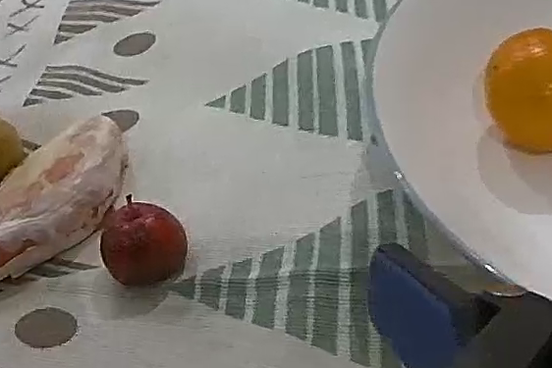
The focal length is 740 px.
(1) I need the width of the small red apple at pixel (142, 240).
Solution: 0.025 metres
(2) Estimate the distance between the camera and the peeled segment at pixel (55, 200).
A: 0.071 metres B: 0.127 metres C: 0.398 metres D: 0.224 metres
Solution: D
